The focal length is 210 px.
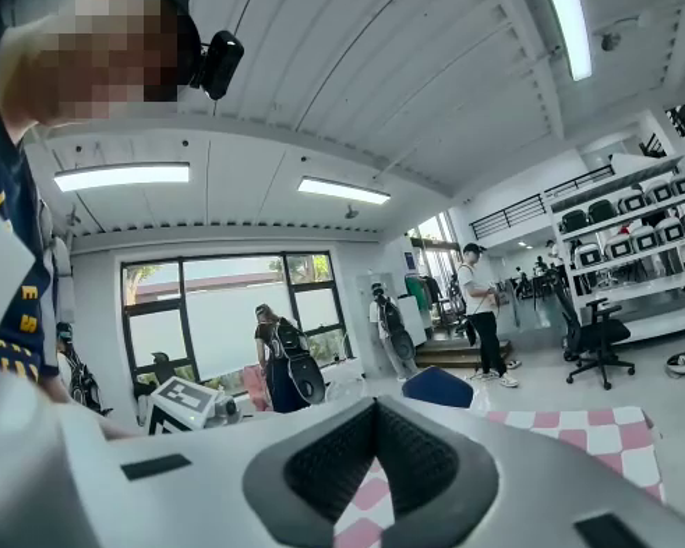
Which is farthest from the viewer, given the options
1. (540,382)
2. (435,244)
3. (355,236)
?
(435,244)

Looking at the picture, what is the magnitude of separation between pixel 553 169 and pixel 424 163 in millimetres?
5925

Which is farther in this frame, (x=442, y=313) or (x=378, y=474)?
(x=442, y=313)

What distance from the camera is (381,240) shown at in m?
4.641

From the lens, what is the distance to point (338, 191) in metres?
2.309

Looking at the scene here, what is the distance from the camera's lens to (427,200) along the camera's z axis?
356.7cm

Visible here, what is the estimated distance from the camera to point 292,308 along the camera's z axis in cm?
367.0

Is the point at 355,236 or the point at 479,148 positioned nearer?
the point at 479,148

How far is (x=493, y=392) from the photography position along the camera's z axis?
1679 millimetres

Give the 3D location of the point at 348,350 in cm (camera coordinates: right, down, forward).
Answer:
(8.3, 148.1, 390.8)

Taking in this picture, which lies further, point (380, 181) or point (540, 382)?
point (380, 181)

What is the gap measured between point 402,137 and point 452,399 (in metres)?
2.497

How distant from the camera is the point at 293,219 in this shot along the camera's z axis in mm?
3510

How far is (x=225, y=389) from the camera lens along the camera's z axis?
278.1 cm

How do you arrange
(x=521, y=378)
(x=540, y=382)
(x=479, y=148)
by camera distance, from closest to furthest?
(x=540, y=382), (x=521, y=378), (x=479, y=148)

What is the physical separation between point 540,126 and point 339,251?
3.840 m

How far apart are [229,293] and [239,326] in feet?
1.813

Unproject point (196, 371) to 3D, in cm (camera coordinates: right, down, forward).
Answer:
(-219.9, 135.7, 265.7)

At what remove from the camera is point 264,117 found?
1.614 meters

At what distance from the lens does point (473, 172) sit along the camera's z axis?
2.814 meters

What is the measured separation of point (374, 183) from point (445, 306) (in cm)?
305.6

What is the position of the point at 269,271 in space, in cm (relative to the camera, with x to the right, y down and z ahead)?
(-127.5, -5.9, 368.9)

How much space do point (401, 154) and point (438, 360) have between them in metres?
3.076
